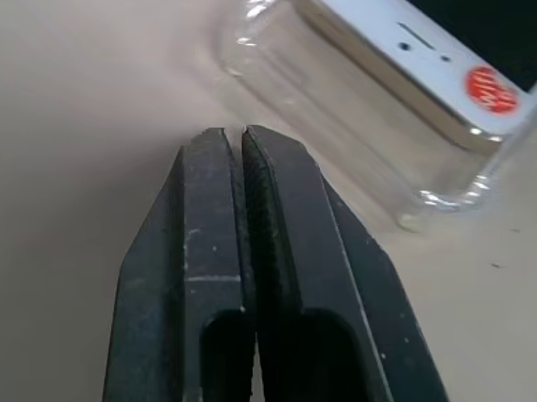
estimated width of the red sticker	0.5 inches.
